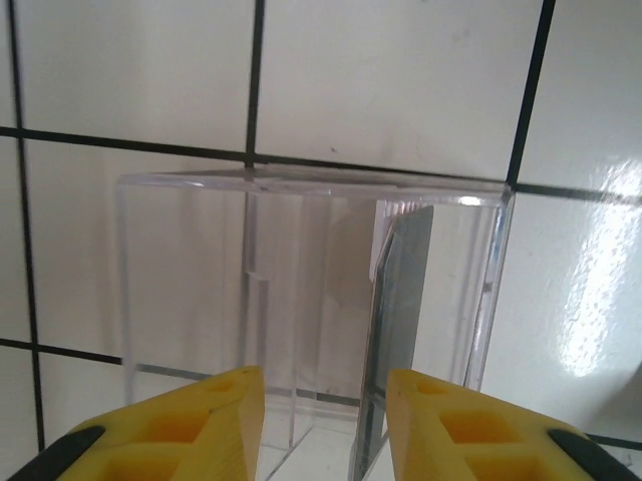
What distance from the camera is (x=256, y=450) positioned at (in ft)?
0.28

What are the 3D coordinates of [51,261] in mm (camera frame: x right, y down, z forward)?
(-121, 8, 177)

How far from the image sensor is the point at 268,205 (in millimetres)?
160

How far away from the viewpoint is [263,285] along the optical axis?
167mm

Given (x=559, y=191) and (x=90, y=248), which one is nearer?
(x=559, y=191)

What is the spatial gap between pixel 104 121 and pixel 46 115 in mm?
26

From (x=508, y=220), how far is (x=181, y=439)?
132 millimetres

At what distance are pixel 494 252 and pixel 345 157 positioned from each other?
6.8 cm

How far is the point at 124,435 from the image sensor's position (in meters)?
0.06

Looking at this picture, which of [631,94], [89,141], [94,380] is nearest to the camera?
[631,94]

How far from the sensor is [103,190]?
0.17 metres

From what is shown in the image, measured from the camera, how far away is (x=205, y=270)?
0.17 meters

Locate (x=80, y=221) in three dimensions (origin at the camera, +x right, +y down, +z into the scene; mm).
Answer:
(-104, -9, 171)

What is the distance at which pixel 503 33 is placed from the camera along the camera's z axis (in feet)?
0.45

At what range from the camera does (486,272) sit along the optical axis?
155 mm

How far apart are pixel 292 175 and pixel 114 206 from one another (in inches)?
3.08

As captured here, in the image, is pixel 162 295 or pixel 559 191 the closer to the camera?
pixel 559 191
